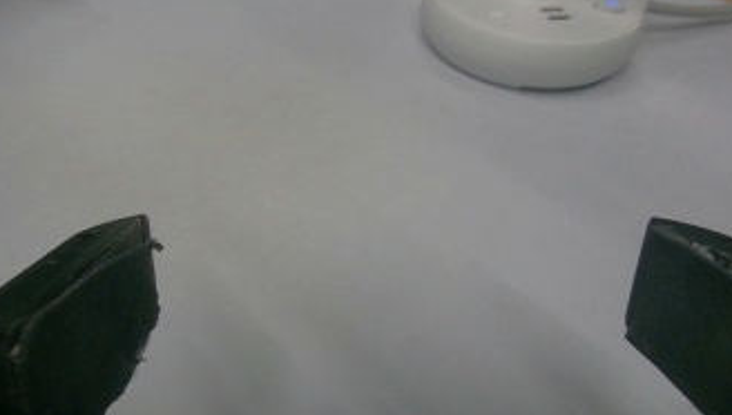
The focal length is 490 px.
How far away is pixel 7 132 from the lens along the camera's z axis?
213 millimetres

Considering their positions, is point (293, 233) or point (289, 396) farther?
point (293, 233)

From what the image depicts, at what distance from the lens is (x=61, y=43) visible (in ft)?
0.878

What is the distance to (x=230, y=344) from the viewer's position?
15.0 cm

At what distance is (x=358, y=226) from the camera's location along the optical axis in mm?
187

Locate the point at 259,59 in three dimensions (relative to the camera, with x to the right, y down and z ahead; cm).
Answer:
(-5.9, -8.2, 26.6)

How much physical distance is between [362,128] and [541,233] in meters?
0.092

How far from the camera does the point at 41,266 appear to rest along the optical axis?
66mm

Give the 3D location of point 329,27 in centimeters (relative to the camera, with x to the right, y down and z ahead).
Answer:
(-2.3, -10.9, 29.4)

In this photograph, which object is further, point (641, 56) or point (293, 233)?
point (641, 56)

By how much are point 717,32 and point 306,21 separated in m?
0.258

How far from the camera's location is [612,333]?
16.2 centimetres

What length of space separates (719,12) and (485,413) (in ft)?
1.020

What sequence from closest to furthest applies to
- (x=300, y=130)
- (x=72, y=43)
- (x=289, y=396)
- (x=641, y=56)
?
(x=289, y=396) → (x=300, y=130) → (x=72, y=43) → (x=641, y=56)

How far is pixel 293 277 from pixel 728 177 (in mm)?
194

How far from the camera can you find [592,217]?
19.7 cm

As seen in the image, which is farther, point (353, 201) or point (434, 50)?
point (434, 50)

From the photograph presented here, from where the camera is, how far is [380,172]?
0.209 metres

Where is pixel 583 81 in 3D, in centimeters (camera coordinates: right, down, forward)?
(10.9, -6.3, 24.9)

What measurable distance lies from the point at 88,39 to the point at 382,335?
0.807ft

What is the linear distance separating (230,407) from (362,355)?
0.042m

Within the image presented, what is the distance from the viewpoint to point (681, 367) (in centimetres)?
7.9

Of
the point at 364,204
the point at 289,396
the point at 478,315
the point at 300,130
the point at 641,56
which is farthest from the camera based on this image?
the point at 641,56
